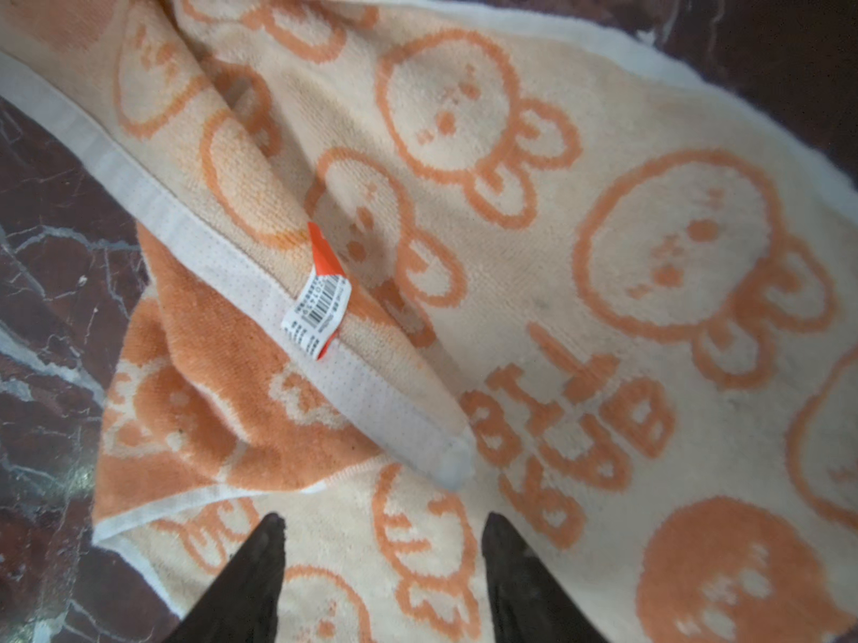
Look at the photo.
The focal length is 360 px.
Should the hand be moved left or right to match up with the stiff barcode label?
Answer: left
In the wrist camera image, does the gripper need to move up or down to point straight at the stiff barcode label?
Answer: up
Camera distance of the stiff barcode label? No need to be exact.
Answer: 0.11m
